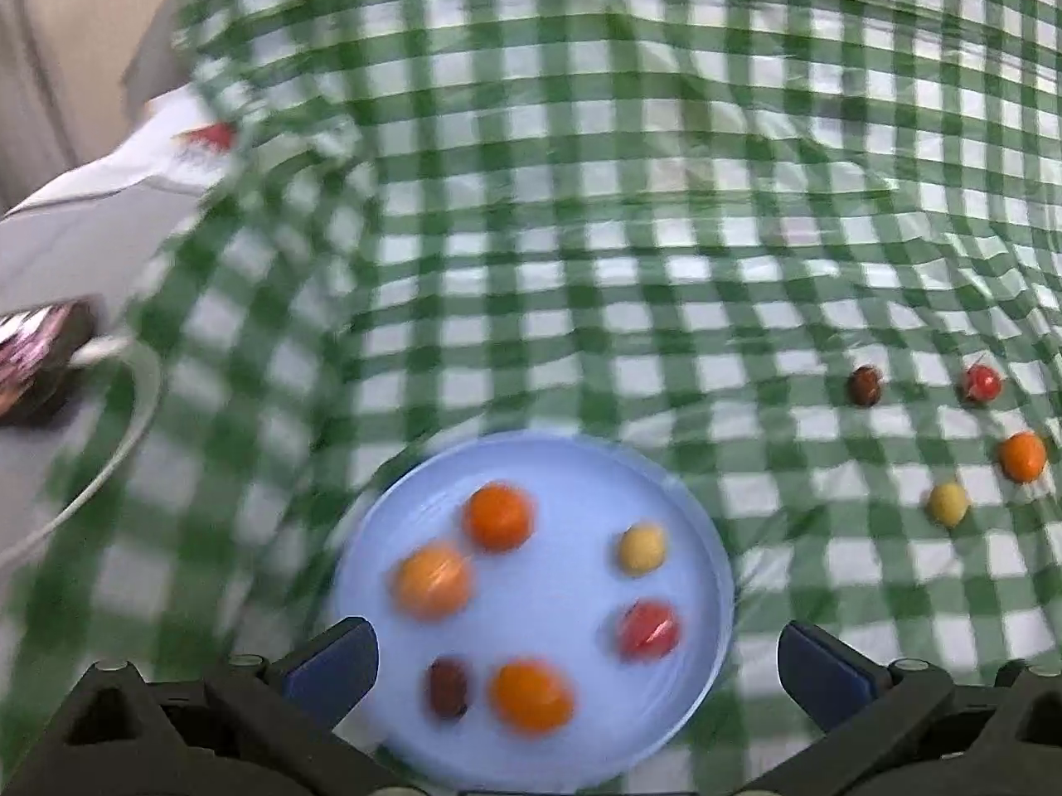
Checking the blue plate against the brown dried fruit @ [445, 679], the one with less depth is the brown dried fruit.
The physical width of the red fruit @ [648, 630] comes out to 3.0 cm.
